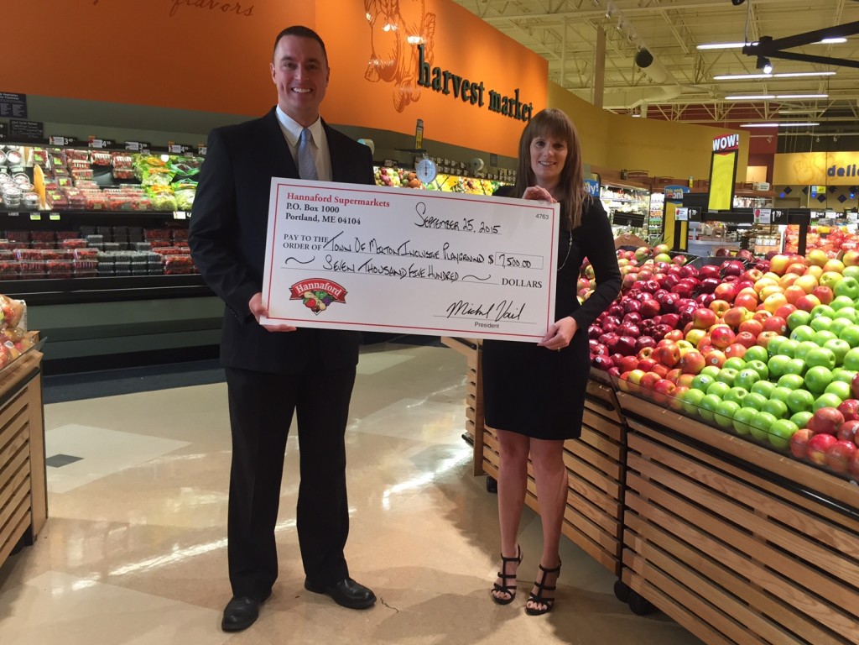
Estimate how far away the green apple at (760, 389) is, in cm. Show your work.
Edge pixels: (753, 384), (772, 392)
Actual size ~ 6.4 cm
Size in the image = sqrt((772 - 753)**2 + (392 - 384)**2) = 21 px
Focal length ~ 680 px
Depth = focal length * actual size / size in the image = 680 * 6.4 / 21 = 207.2 cm
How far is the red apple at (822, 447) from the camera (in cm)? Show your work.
Edge pixels: (826, 433), (812, 463)
Actual size ~ 8.6 cm
Size in the image = sqrt((826 - 812)**2 + (463 - 433)**2) = 33 px
Depth = focal length * actual size / size in the image = 680 * 8.6 / 33 = 177.2 cm
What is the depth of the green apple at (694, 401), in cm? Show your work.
Edge pixels: (696, 389), (687, 413)
Actual size ~ 8.6 cm
Size in the image = sqrt((696 - 687)**2 + (413 - 389)**2) = 26 px
Depth = focal length * actual size / size in the image = 680 * 8.6 / 26 = 224.9 cm
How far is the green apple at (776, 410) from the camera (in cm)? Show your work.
Edge pixels: (762, 404), (788, 415)
Actual size ~ 8.3 cm
Size in the image = sqrt((788 - 762)**2 + (415 - 404)**2) = 28 px
Depth = focal length * actual size / size in the image = 680 * 8.3 / 28 = 201.6 cm
